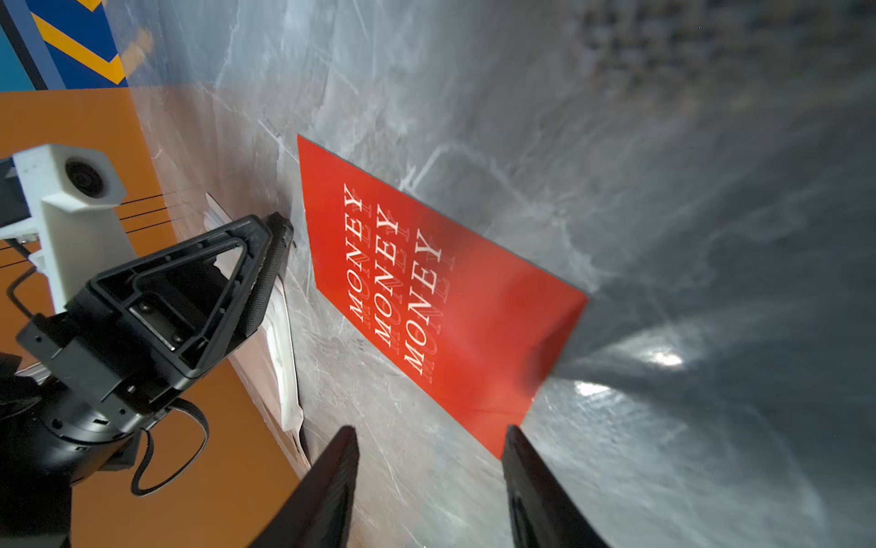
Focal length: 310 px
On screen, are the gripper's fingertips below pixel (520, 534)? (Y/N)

N.

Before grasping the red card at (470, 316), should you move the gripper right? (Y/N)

Y.

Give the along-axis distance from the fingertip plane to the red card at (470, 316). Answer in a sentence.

Looking down the gripper's axis, the fingertips are behind the red card at (470, 316) by 0.034 m.

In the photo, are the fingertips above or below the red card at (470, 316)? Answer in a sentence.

In the photo, the fingertips are below the red card at (470, 316).

